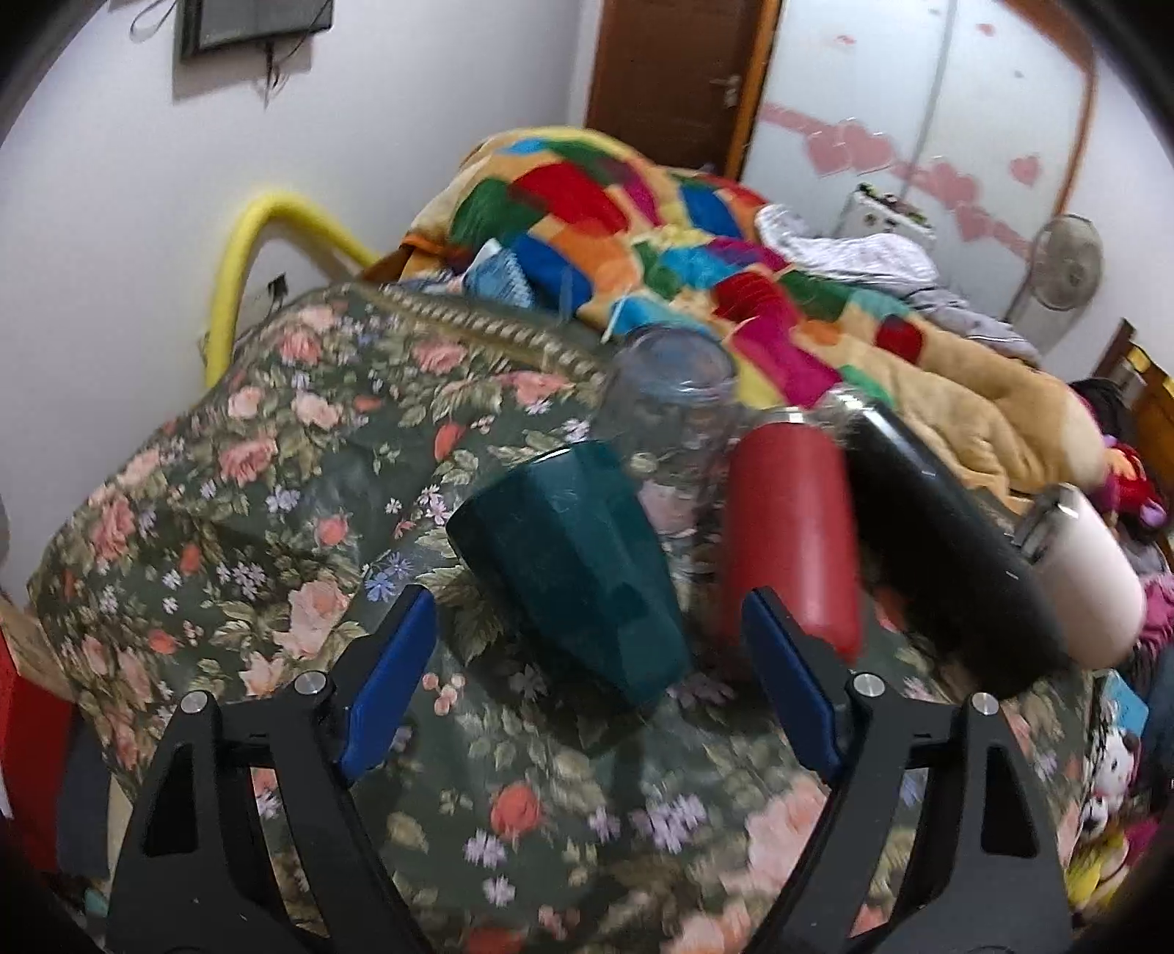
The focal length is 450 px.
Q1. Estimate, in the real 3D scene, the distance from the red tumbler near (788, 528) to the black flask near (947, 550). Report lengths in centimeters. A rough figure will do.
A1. 11

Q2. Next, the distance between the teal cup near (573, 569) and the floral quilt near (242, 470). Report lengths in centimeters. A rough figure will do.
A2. 26

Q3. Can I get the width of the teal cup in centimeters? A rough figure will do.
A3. 6

